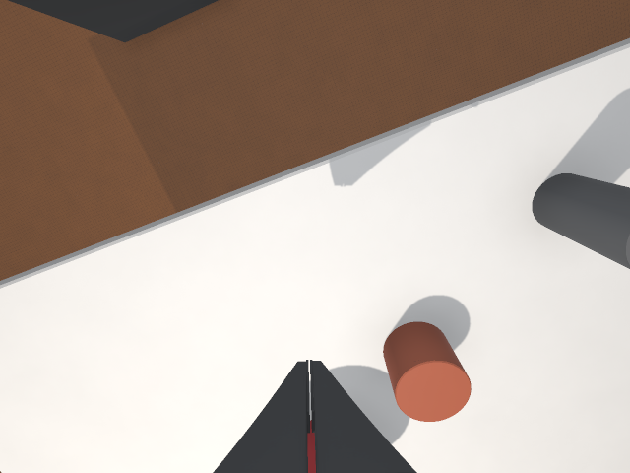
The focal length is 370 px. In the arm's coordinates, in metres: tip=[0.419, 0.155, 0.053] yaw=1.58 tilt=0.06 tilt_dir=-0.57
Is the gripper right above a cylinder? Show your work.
Cylinder: pixel (425, 372)
Spot straight below the gripper: (312, 268)
Gap right in the image ~ 0.073 m
Gap up in the image ~ -0.054 m
Image right, in the arm's axes = (cos(yaw), sin(yaw)) = (cos(1.58), sin(1.58)) = (-0.009, 1.000)
Image up, in the arm's axes = (-sin(yaw), cos(yaw)) = (-1.000, -0.009)
Move = gap right * image right + gap up * image up = 0.073 * (-0.009, 1.000) + (-0.054) * (-1.000, -0.009) = (0.053, 0.073) m
Target = tip + move = (0.419, 0.155) + (0.053, 0.073) = (0.472, 0.228) m
Length of the move = sqrt(0.053**2 + 0.073**2) = 0.090 m
Lined up (within 0.02 m)? 0.090 >= 0.02, so no
